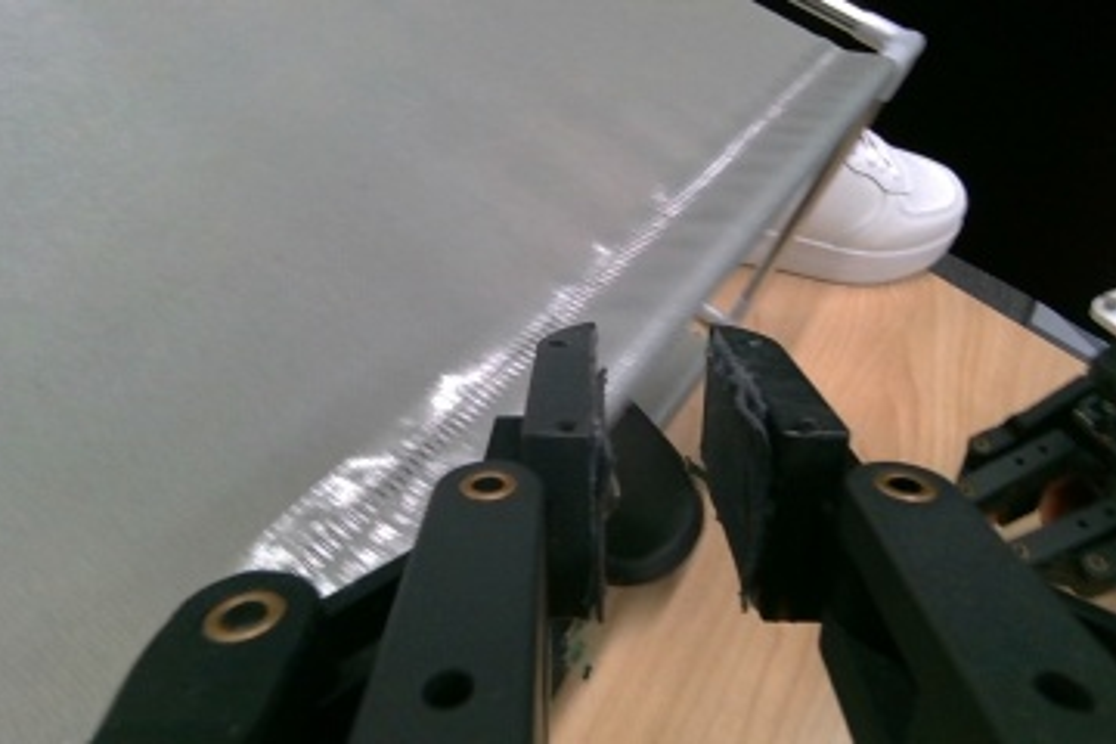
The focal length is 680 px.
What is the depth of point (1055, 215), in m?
1.00
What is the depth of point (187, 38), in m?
0.19
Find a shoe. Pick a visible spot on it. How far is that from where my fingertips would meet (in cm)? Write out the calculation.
Where the fingertips would meet: at (646, 383), depth ~ 11.2 cm
Shoe: at (875, 230), depth ~ 46.3 cm
Forward = object depth - fingertip depth = 46.3 - 11.2 = 35.1 cm
Right of the fingertips ~ 19.0 cm
Down from the fingertips ~ -9.9 cm
Distance = sqrt(forward**2 + right**2 + down**2) = sqrt(35.1**2 + 19.0**2 + (-9.9)**2) = 41.1 cm
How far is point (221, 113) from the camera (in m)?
0.18
